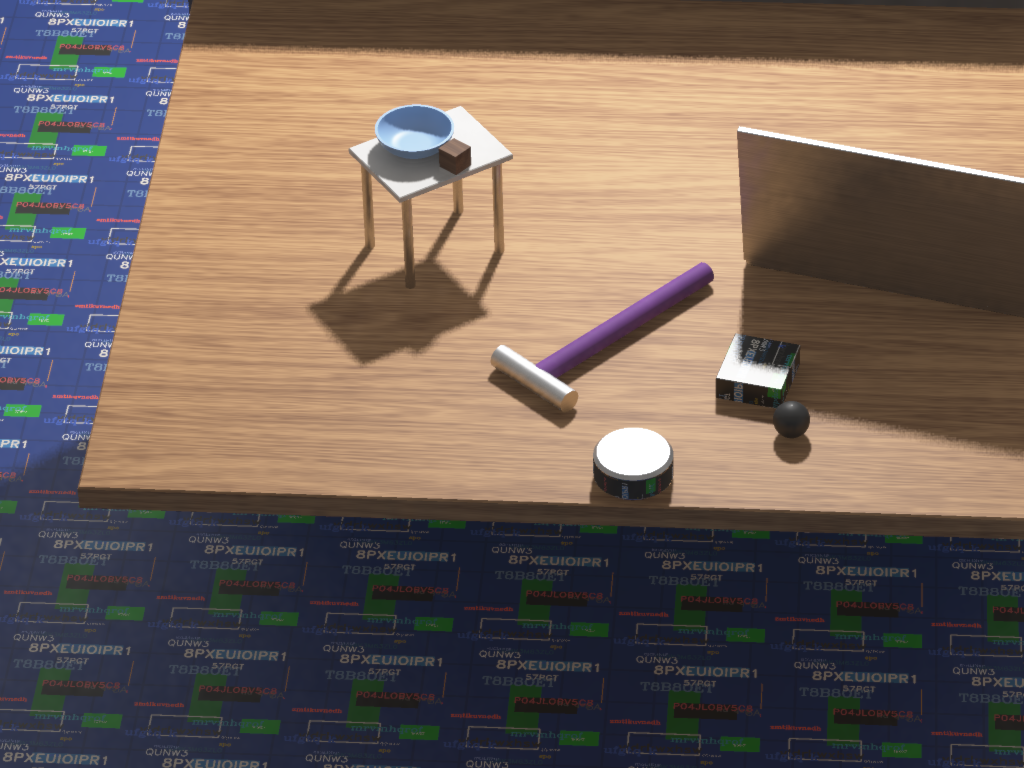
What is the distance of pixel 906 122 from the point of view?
5.061 m

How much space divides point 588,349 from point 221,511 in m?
0.446

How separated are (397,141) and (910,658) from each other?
967 millimetres

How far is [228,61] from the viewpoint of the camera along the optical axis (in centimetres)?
518.8

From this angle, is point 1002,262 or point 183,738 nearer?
point 1002,262

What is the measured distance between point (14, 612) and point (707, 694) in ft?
2.852

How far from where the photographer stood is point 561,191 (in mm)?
4971

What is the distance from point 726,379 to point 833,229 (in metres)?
0.234

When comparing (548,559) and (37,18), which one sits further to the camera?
(37,18)

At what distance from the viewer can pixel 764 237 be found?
4812mm

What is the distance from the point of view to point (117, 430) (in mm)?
4657

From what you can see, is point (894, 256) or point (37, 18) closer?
point (894, 256)

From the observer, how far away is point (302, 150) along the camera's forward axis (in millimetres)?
5045

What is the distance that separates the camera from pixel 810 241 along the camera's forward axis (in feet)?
15.723

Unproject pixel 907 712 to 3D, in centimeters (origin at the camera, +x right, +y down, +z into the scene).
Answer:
(47.4, 39.4, 518.6)

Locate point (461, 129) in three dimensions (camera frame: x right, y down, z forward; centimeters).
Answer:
(-5.7, -28.5, 483.8)

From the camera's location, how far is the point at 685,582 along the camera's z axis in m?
5.375
